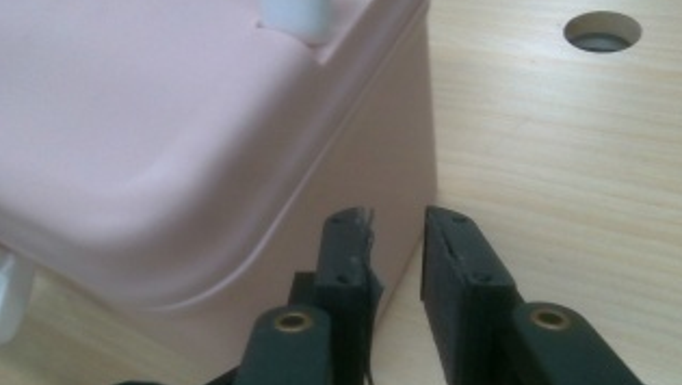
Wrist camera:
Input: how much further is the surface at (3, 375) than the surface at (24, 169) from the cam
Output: About 5.5 inches further away.
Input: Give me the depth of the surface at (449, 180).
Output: Approximately 10.8 inches.
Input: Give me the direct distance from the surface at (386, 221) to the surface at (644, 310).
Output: Best guess: 4.9 inches.
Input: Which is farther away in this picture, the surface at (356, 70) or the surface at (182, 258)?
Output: The surface at (356, 70) is further away.
